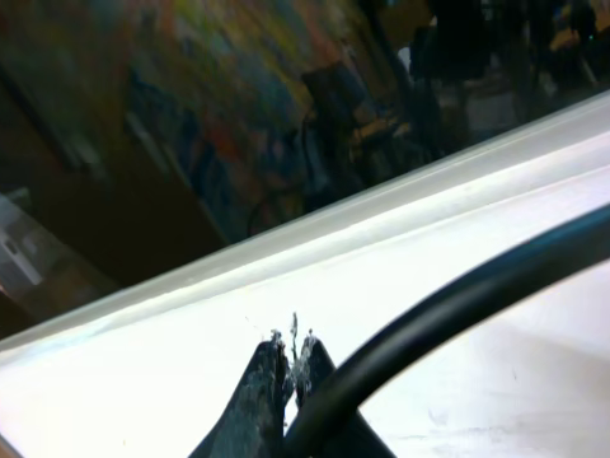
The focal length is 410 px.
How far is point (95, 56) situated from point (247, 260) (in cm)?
116.5

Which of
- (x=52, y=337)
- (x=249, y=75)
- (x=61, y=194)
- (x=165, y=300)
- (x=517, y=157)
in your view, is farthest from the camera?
(x=249, y=75)

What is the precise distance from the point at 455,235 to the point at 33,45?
127.7cm

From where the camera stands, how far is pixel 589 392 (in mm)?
328

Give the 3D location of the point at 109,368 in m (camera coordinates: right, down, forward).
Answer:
(-0.259, 0.185, 0.532)

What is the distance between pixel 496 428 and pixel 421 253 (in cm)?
18.6

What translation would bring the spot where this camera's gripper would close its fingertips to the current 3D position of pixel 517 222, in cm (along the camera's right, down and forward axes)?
(14.8, -3.9, 19.0)

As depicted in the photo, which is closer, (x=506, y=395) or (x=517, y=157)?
(x=517, y=157)

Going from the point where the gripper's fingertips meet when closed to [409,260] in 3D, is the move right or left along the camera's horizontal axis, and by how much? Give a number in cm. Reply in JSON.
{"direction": "right", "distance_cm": 8.6}

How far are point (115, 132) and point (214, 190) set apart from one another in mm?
384

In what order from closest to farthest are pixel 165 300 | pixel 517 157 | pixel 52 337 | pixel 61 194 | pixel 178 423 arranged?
pixel 517 157
pixel 165 300
pixel 178 423
pixel 52 337
pixel 61 194

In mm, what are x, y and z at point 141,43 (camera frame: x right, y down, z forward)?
(-563, -638, 1382)

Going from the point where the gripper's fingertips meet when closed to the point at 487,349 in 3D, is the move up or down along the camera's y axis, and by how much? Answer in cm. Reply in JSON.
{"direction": "down", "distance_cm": 6.2}

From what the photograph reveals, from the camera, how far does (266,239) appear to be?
40.4 centimetres

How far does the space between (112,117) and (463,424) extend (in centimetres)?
124.1

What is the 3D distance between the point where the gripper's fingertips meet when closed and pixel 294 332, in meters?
0.306

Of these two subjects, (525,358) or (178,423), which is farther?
(178,423)

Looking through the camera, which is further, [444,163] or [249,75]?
[249,75]

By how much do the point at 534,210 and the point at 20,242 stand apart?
0.783 metres

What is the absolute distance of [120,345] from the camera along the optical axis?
0.499m

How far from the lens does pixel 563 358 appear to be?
321 millimetres

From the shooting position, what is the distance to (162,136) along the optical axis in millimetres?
1362

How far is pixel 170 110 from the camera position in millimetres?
1413

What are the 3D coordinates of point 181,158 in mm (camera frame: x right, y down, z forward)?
(-429, -244, 1401)

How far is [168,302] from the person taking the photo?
0.450m

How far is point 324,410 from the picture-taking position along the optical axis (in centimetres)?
6.4

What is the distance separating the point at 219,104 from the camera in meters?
1.585
